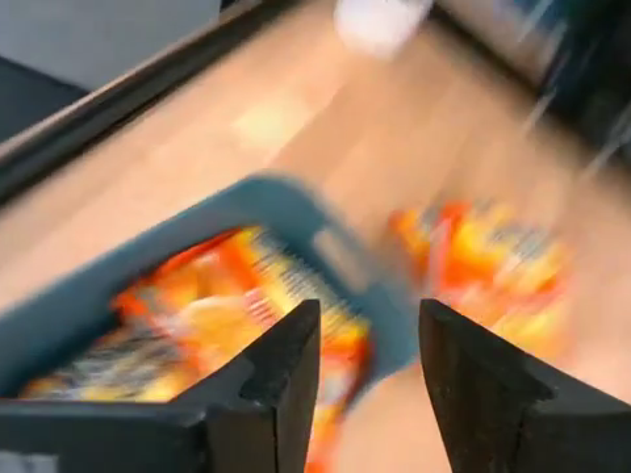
<question>Distance between point (134, 369) and point (287, 217) please
Use inches.</question>
<answer>5.1</answer>
<question>Along the viewing direction, how far away is point (492, 137) (inches)?</question>
<answer>20.1</answer>
<question>Which is closest to the camera between point (354, 310) and point (216, 453)?</question>
<answer>point (216, 453)</answer>
<question>What's the camera's distance to point (146, 425) (inches)?</question>
<answer>1.4</answer>
<question>What's the camera depth reading for point (287, 217) (inches)?</question>
<answer>11.3</answer>
<question>Give me the depth of point (134, 369). Use inches.</question>
<answer>8.8</answer>
<question>How far into the scene is point (291, 118), counting from the camera (inches)?</question>
<answer>15.9</answer>
<question>Measure point (354, 310) to point (291, 118), straight line. Use inches.</question>
<answer>8.2</answer>
